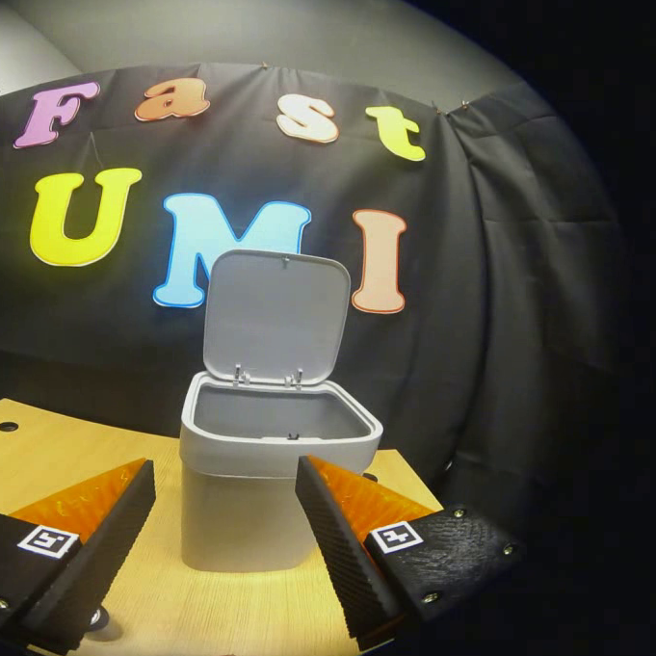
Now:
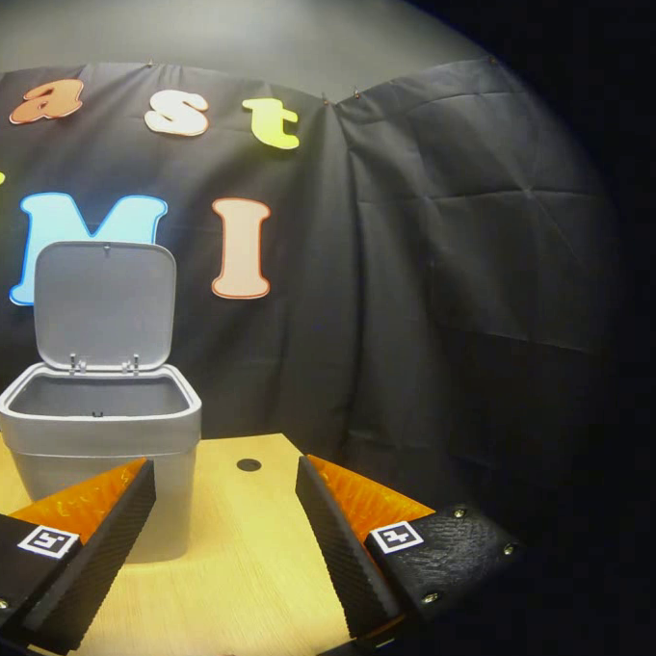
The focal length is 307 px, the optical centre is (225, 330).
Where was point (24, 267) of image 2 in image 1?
[169, 267]
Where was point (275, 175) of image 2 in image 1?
[406, 188]
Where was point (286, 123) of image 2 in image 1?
[410, 134]
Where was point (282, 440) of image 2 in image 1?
[396, 457]
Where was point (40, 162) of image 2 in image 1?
[177, 161]
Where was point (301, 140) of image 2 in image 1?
[426, 151]
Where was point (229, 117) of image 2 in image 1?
[356, 124]
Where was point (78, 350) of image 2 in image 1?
[244, 361]
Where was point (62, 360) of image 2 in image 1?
[225, 370]
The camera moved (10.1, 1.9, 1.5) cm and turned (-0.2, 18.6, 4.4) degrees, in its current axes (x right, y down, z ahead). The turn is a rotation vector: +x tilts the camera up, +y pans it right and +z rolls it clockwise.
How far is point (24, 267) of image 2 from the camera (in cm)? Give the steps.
In image 1: (169, 267)
Lens distortion: too large to triangulate
Depth ≈ 57.6 cm
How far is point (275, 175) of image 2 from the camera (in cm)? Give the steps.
In image 1: (406, 188)
Lens distortion: too large to triangulate
Depth ≈ 78.0 cm
